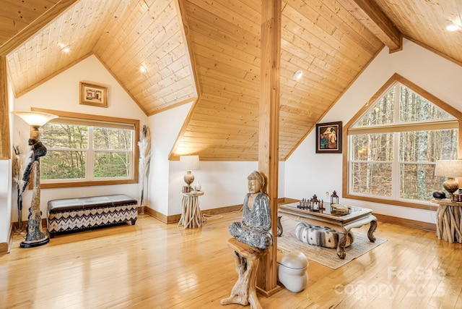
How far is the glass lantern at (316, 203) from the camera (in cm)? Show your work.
Opposite edges: (315, 194), (315, 211)
True span ≈ 26.5 cm
Span in pixels = 211 − 194 = 17 px
Focal length ≈ 230 px
Depth = focal length × true span / span in pixels = 230 × 26.5 / 17 = 358.5 cm
